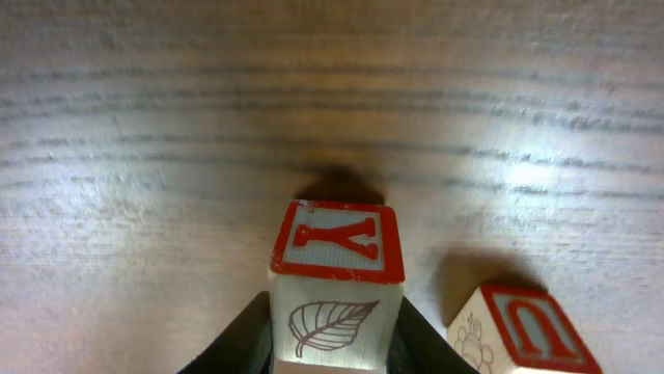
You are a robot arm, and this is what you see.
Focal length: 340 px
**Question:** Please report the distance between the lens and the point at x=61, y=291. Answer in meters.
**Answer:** 0.120 m from the camera.

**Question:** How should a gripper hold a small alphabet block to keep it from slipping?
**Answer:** Grip it squarely on two opposite sides

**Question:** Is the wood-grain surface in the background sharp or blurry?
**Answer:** Slightly blurry

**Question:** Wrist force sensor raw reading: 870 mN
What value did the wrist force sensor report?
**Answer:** 870 mN

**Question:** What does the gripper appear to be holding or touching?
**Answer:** A toy block with a red-bordered letter

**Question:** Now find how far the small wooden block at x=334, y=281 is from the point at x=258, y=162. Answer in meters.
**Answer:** I get 0.038 m.

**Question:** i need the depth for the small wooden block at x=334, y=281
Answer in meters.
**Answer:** It's 0.072 m away.

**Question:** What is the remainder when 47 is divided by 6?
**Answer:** The remainder is 5, because 6 times 7 is 42 and 47 minus 42 is 5.

